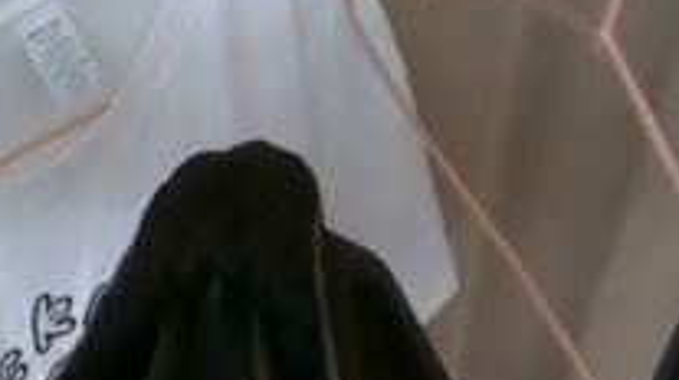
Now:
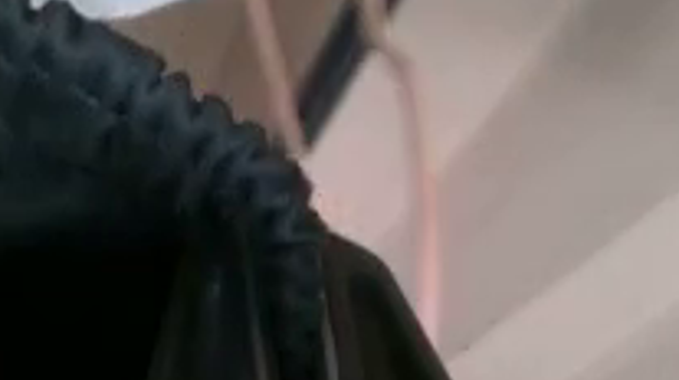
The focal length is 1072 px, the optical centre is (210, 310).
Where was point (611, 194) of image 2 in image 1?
out of view
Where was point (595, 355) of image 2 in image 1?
out of view
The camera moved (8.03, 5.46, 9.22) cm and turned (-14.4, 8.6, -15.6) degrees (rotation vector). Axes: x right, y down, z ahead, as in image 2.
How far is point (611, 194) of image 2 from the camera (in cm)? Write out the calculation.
Same point in image 1: out of view, so can't triangulate
Estimated depth ≈ 73.0 cm
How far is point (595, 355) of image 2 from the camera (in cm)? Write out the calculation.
Same point in image 1: out of view, so can't triangulate
Estimated depth ≈ 86.7 cm
